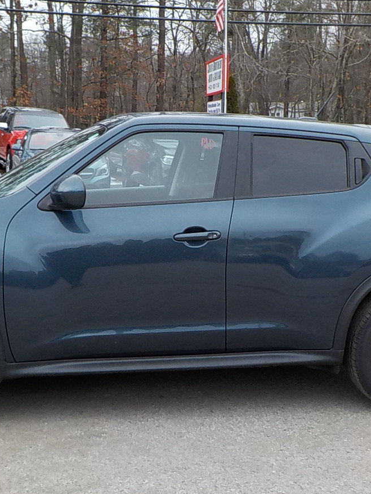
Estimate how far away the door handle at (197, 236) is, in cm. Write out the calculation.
Edges: (173, 238), (221, 234)
Physical span: about 23.4 cm
Span in the image = sqrt((221 - 173)^2 + (238 - 234)^2) = 48 px
Focal length: about 780 px
Depth = focal length * physical span / span in the image = 780 * 23.4 / 48 = 380.2 cm
